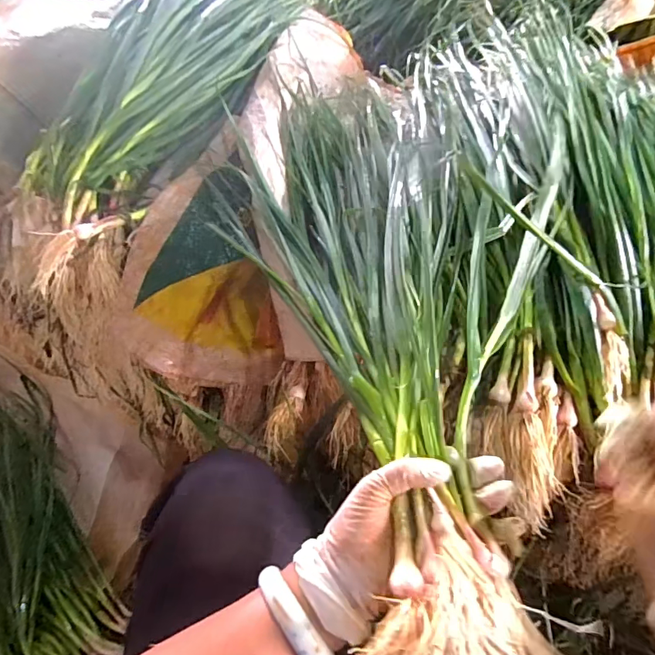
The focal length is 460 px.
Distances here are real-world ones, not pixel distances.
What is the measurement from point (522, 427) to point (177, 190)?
479 millimetres

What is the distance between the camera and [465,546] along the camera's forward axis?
29.3cm

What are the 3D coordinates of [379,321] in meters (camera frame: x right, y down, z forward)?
(0.048, -0.006, 0.417)

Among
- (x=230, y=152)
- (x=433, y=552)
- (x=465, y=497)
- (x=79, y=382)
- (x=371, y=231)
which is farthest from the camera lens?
(x=79, y=382)

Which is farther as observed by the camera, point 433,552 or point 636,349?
point 636,349

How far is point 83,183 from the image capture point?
592 mm

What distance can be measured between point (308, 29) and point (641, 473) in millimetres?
777

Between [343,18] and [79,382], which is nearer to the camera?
[79,382]

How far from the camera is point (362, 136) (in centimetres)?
60.8

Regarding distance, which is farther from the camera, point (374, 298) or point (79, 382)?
point (79, 382)

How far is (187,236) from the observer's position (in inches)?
22.50

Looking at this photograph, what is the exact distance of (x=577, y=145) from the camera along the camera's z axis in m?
0.490

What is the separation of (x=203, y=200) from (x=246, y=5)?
1.146 feet

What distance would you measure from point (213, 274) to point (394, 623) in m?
0.416

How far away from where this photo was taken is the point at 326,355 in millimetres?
399

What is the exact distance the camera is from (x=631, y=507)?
0.277 metres

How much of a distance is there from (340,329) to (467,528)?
0.185 metres

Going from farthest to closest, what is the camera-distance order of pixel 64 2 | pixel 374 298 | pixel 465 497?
pixel 64 2 > pixel 374 298 > pixel 465 497

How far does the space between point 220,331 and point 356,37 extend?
0.788 m

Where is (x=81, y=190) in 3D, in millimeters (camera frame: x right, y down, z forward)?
(-313, -175, 589)

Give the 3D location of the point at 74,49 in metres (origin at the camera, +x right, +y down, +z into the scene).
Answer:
(-0.492, -0.542, 0.897)

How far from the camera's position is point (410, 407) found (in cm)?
35.9

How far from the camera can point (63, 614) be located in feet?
2.348
